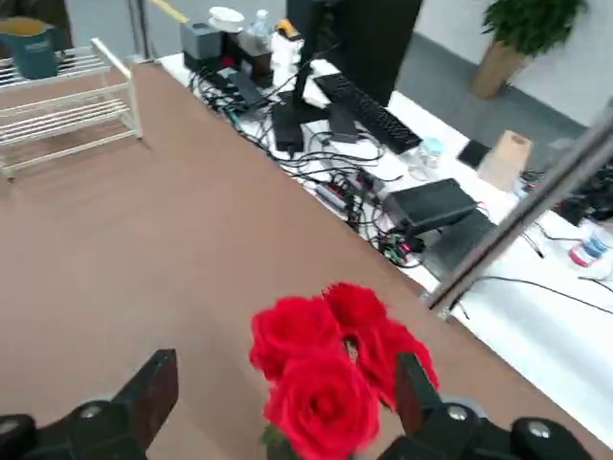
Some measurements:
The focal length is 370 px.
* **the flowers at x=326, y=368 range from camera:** 320 mm.
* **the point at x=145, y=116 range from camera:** 1032 mm.
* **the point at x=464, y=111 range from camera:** 2814 mm.
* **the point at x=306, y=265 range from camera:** 836 mm.
